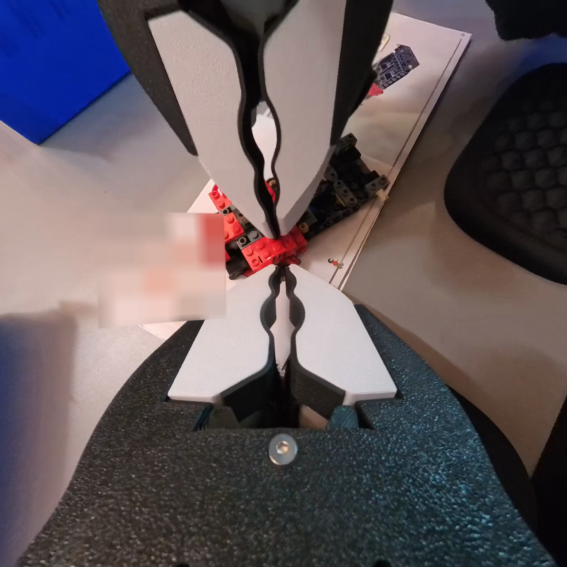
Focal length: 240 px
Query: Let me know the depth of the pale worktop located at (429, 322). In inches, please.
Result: 6.1
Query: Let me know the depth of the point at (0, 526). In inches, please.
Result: 5.1
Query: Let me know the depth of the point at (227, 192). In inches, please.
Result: 4.5
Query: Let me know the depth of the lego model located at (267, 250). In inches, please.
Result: 5.7
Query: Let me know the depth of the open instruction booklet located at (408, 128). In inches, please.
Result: 7.8
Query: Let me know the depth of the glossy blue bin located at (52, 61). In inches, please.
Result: 7.3
